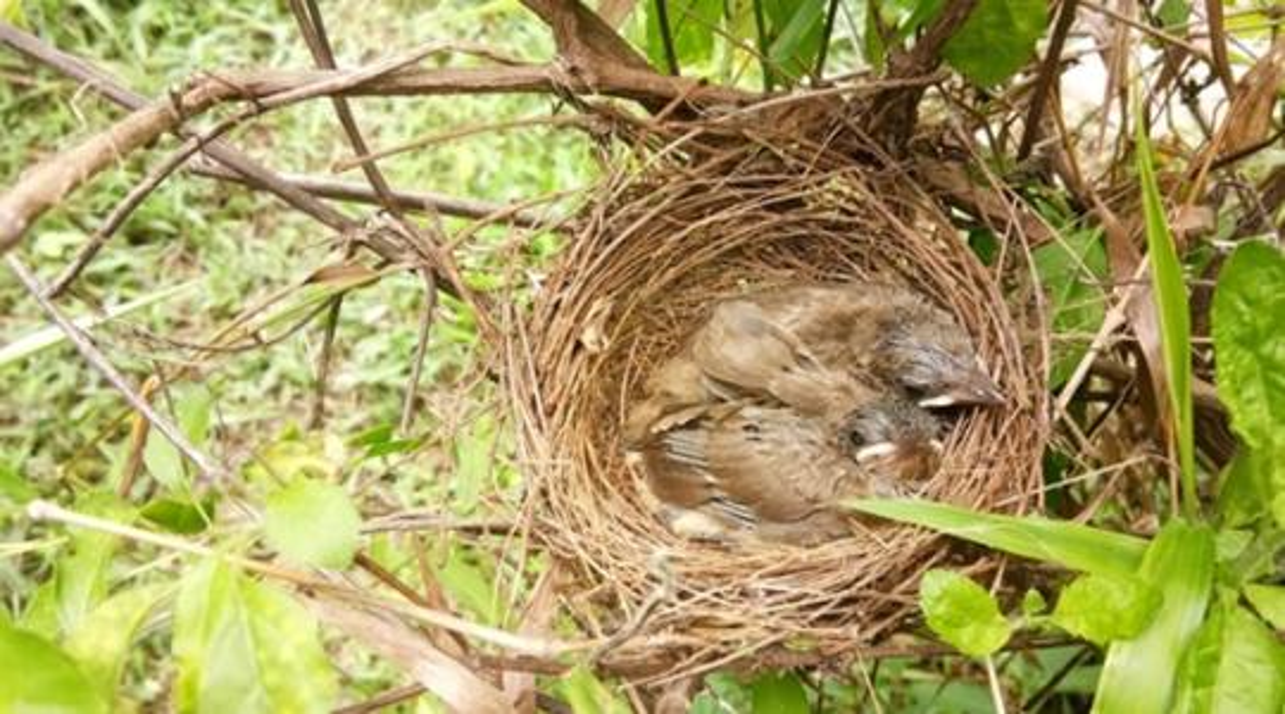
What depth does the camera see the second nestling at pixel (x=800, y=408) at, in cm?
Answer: Approximately 55.2 cm
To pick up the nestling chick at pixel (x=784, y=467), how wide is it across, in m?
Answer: Approximately 0.031 m
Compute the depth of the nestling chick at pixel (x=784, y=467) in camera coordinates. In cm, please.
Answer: Approximately 52.9 cm
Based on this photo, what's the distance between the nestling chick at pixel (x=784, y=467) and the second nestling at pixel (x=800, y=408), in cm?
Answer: Approximately 2.7 cm
